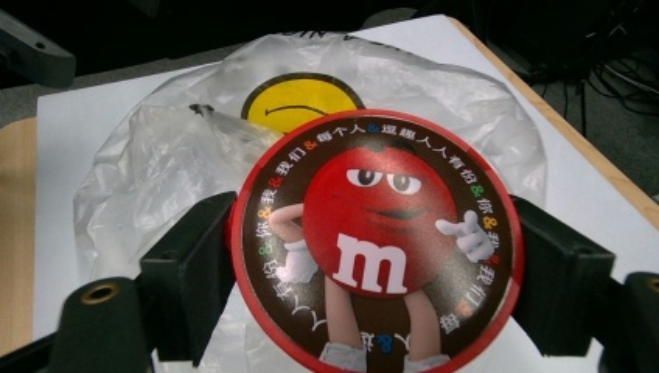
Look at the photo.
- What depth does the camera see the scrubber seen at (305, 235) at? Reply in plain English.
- This image doesn't seem to have a scrubber in it.
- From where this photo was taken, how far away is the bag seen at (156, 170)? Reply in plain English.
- The z-distance from the camera to the bag seen at (156, 170) is 0.274 metres.
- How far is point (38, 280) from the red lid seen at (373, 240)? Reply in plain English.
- distance from point (38, 280) to the red lid seen at (373, 240) is roughly 0.300 metres
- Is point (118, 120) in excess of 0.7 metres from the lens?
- No
